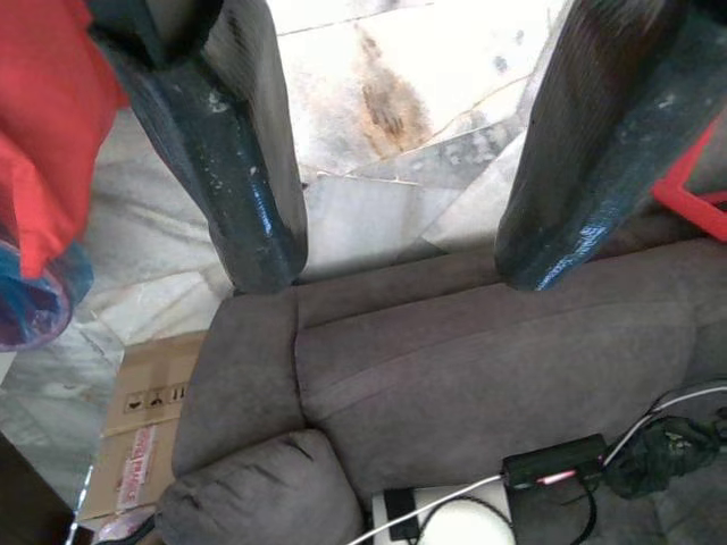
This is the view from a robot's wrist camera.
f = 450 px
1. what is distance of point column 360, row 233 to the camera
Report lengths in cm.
102.7
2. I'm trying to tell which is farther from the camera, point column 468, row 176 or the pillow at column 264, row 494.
point column 468, row 176
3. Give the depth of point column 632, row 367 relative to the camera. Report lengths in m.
0.785
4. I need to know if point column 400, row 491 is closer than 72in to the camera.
Yes.
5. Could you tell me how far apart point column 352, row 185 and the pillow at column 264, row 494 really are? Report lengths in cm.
59.9
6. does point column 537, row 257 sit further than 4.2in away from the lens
No.
